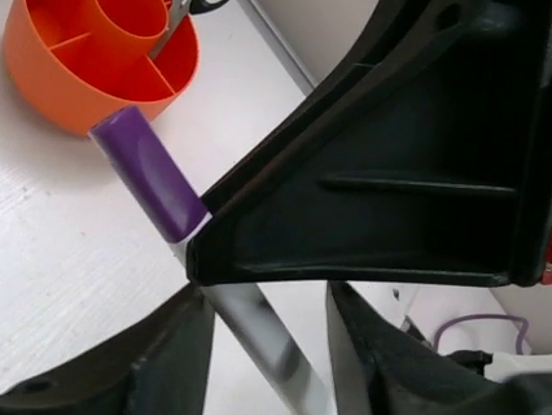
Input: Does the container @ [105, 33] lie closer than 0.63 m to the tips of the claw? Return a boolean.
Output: true
